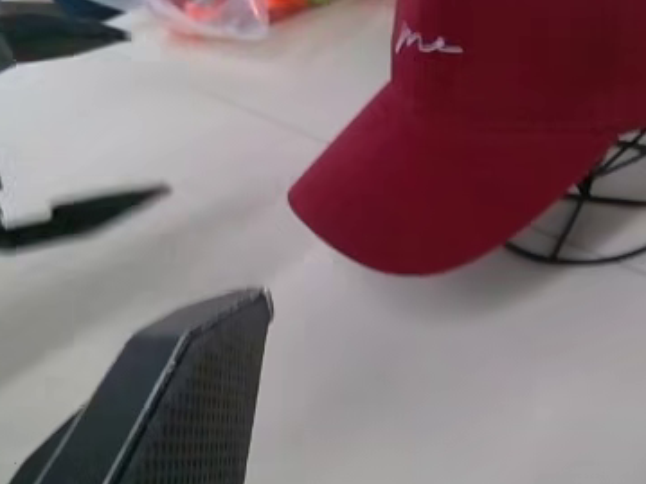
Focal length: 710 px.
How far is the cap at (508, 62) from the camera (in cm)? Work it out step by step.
True size ≈ 13.3 cm
Endpoints: (396, 7), (641, 128)
Size in pixels = √((641 - 396)² + (128 - 7)²) = 273 px
Depth = focal length · true size / size in pixels = 710 · 13.3 / 273 = 34.6 cm
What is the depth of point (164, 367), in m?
0.070
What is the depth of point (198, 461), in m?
0.073
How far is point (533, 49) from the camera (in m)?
0.321
